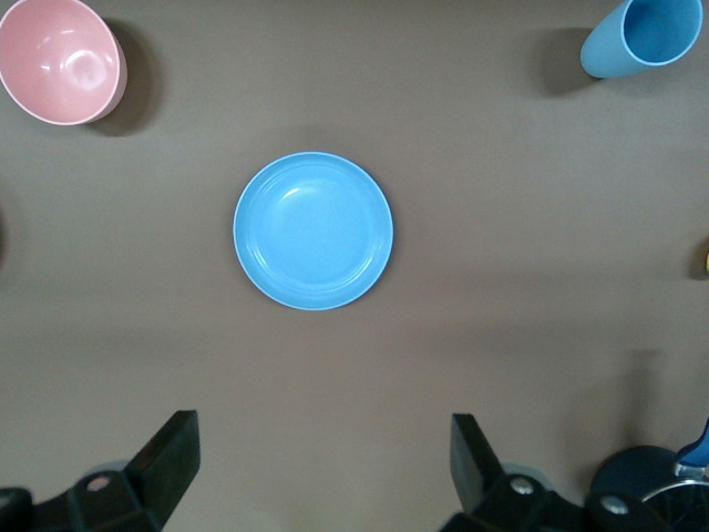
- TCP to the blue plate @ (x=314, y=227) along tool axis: 400mm
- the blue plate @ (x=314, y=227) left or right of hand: left
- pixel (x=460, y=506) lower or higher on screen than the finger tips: lower
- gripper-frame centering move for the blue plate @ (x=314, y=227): 41mm left / 65mm up
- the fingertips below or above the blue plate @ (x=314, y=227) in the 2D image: below
